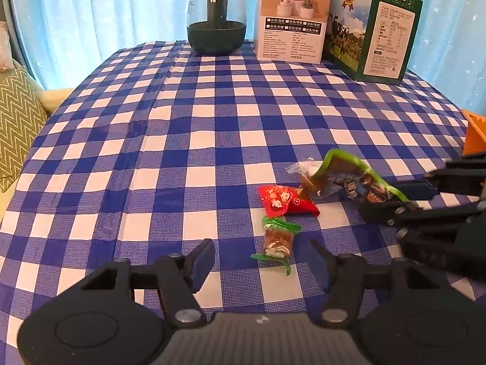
### How far does the red candy at (280, 199) sit from the beige box at (293, 4)? Answer in cm.
38.6 cm

### Give your best guess for how wide the red candy is. Answer in cm.
2.2 cm

### how long is the red candy actually, not in the image
Answer in cm.
3.9 cm

### Say which is nearer to the lens: the green box at (373, 19) or the red candy.
The red candy

